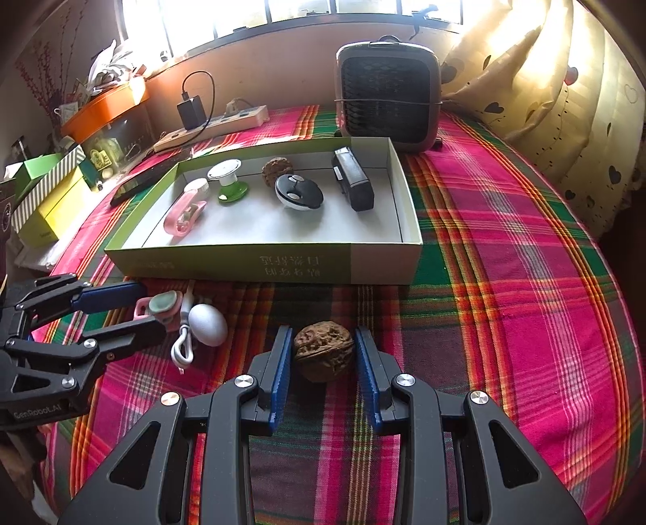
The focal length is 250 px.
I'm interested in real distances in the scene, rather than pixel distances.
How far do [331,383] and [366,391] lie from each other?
0.036 meters

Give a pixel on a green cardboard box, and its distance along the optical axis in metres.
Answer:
(380, 267), 0.133 metres

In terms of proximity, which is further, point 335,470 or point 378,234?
point 378,234

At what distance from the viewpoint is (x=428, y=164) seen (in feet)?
0.771

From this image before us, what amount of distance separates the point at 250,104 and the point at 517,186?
1.704 ft

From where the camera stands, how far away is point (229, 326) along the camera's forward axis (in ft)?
0.465

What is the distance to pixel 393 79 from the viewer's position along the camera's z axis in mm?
189

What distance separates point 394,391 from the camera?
0.245 ft

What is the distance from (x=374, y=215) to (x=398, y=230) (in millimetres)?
24

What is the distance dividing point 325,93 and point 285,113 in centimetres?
11.1

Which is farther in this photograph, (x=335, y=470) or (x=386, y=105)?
(x=386, y=105)

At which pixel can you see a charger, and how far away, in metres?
(191, 113), 0.369 metres

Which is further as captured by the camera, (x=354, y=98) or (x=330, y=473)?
(x=354, y=98)

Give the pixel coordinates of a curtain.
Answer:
[565,101]

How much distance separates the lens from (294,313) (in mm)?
143

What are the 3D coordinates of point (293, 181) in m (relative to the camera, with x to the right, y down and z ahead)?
(-0.022, -0.073, 0.194)

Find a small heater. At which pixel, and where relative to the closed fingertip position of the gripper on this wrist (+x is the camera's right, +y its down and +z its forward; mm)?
(388, 101), offset (69, -213, 79)

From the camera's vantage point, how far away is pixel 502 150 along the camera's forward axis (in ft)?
0.891

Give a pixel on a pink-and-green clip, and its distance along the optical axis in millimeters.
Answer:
(160, 305), 130 millimeters

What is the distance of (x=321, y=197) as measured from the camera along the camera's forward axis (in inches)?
7.73

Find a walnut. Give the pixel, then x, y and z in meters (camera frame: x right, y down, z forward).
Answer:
(323, 355), at (0.001, 0.036, 0.103)

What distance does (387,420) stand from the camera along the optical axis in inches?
2.56

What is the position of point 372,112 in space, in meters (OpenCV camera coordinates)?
(0.055, -0.170, 0.224)
